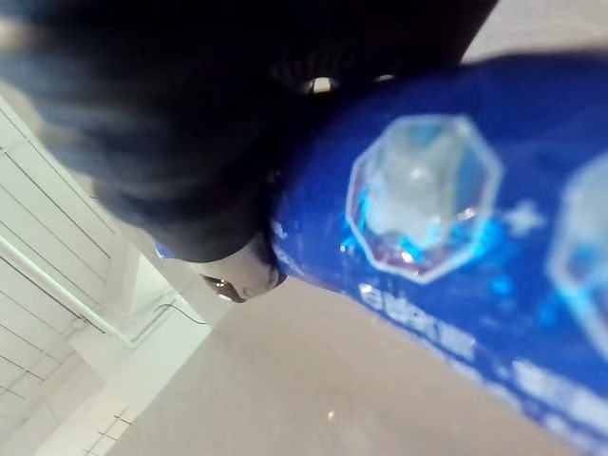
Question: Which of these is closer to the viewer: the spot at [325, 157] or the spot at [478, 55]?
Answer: The spot at [325, 157]

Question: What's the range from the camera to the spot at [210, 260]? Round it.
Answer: 0.09 m

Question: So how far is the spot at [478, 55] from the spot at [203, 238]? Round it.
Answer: 0.39 m

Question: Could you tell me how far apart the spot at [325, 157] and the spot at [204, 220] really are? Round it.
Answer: 0.03 m

